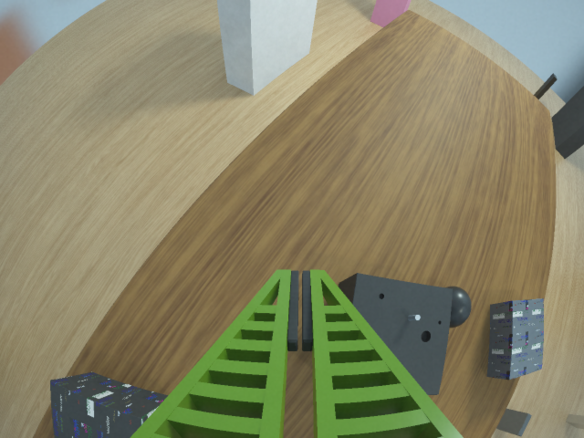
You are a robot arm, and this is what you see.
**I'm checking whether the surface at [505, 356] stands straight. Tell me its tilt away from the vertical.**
0 degrees

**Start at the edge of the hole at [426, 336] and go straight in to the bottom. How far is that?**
0.9 cm

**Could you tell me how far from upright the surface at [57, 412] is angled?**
90 degrees

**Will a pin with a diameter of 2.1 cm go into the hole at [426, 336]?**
no

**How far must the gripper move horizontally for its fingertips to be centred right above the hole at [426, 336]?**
15.7 cm

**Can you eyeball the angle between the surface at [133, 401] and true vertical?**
0 degrees

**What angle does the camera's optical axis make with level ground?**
69 degrees

